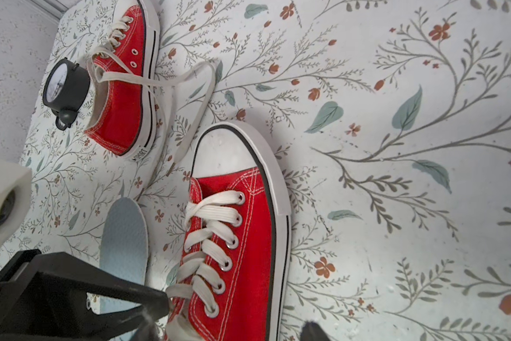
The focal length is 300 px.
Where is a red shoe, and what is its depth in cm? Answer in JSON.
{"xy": [225, 293], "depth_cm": 20.1}
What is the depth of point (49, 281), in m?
0.170
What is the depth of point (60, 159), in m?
0.525
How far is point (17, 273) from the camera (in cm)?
17.3
